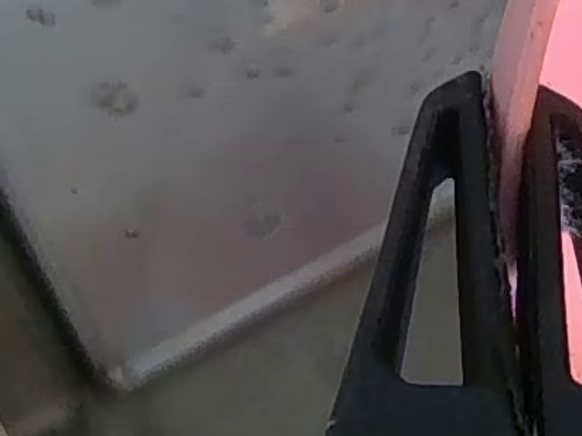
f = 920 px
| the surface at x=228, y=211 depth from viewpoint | 16.4 inches |
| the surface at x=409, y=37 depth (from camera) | 17.5 inches |
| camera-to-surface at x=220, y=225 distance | 16.4 inches |
